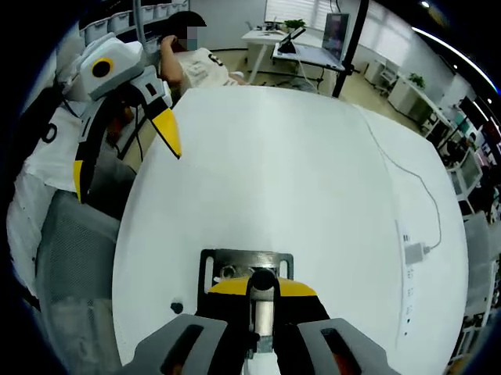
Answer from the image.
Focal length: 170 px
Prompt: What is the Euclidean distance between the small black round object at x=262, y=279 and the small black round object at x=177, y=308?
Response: Around 16.8 cm.

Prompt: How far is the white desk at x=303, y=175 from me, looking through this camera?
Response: Looks like 30.0 cm.

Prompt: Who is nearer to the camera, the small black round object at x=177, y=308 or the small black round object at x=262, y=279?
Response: The small black round object at x=262, y=279.

